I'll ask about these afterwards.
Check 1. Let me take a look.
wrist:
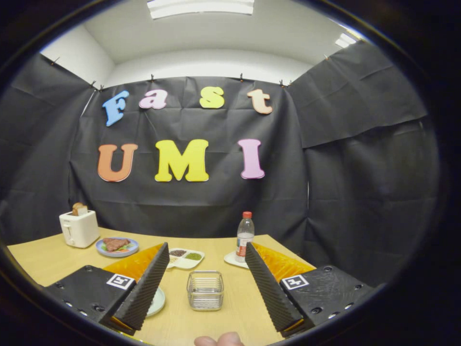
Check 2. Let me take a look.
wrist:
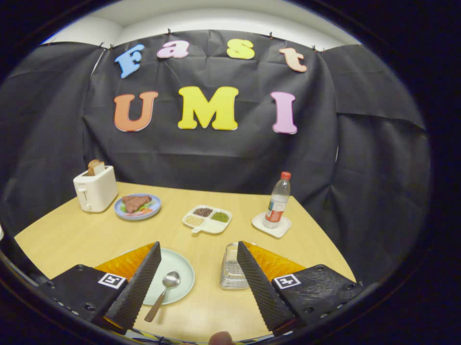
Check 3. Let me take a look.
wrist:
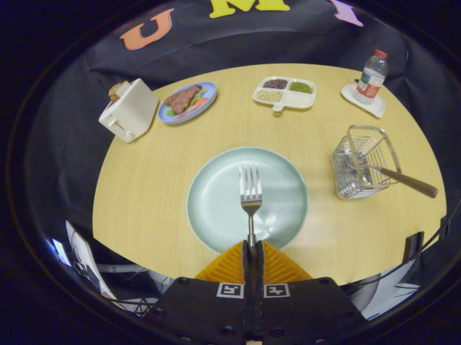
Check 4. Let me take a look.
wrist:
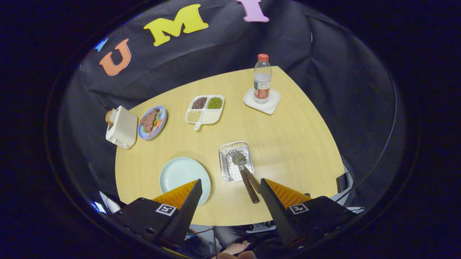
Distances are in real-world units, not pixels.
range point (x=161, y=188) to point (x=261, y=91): 516 millimetres
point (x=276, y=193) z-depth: 96 millimetres
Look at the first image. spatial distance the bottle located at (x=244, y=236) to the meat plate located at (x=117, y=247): 500 millimetres
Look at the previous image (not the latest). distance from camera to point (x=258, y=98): 340 millimetres
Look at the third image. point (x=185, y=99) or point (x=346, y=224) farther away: Point (x=185, y=99)
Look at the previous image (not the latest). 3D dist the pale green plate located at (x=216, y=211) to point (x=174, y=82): 768 millimetres
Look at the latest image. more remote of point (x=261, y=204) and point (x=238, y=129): Point (x=238, y=129)
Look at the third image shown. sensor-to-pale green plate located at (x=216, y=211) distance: 248 millimetres
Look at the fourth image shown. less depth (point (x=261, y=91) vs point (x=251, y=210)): Point (x=251, y=210)
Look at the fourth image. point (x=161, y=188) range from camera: 292 millimetres
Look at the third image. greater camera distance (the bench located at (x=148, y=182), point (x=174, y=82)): Point (x=174, y=82)
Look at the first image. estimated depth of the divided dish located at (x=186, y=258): 474 millimetres
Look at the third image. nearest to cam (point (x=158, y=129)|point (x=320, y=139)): Point (x=320, y=139)
